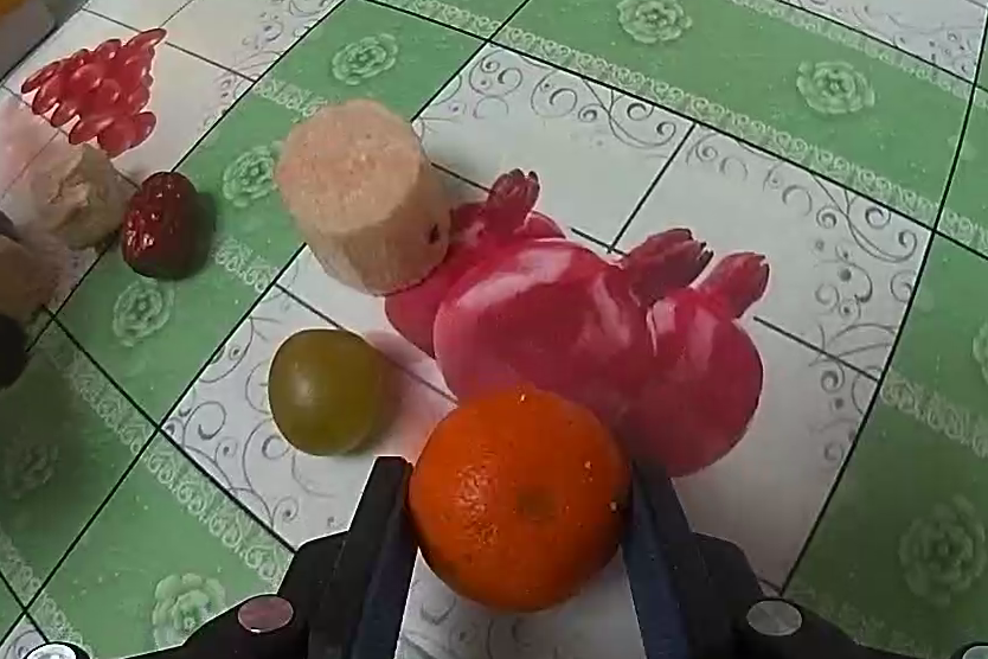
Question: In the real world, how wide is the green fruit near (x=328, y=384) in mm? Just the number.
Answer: 25

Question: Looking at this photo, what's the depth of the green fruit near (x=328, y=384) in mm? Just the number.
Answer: 137

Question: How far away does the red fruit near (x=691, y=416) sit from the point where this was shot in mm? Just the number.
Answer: 143

